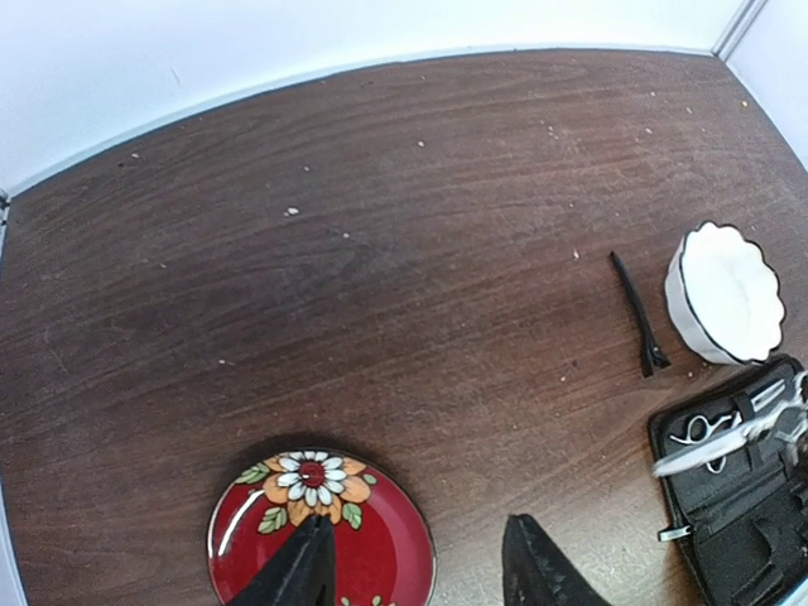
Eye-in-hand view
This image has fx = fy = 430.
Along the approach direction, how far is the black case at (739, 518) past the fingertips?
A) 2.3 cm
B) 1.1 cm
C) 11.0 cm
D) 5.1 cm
C) 11.0 cm
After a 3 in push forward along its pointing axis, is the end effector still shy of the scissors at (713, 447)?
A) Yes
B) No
A) Yes
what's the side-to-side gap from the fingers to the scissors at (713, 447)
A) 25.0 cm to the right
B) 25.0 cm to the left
A) 25.0 cm to the right
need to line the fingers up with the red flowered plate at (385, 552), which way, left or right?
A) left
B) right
A) left
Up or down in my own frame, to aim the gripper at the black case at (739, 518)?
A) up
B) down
B) down
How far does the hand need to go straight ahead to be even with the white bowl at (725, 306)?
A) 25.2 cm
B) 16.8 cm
A) 25.2 cm
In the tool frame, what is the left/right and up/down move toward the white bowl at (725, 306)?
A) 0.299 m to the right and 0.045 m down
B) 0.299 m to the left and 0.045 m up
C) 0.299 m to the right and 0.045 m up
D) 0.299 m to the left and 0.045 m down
A) 0.299 m to the right and 0.045 m down
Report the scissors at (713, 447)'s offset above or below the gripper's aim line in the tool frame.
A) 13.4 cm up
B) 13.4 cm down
B) 13.4 cm down
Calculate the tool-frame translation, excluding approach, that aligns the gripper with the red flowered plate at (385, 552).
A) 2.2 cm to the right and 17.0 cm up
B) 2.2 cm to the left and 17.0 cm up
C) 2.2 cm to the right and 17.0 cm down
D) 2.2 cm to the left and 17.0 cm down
D) 2.2 cm to the left and 17.0 cm down
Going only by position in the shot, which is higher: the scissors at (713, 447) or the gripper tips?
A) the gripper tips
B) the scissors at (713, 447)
B) the scissors at (713, 447)
